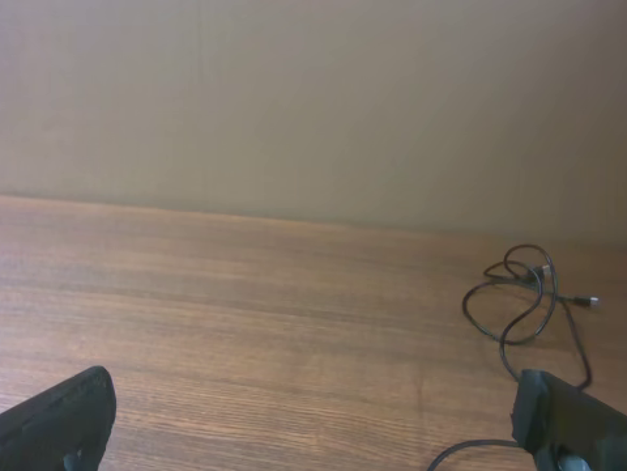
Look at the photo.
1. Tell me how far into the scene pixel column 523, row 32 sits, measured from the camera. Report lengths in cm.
50.9
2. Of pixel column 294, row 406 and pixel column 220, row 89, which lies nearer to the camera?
pixel column 294, row 406
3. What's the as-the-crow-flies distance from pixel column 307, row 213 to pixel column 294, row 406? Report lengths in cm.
35.9
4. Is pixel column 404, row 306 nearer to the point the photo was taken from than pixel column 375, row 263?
yes
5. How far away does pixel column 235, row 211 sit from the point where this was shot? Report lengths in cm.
65.5
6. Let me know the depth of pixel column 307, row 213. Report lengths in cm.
64.3
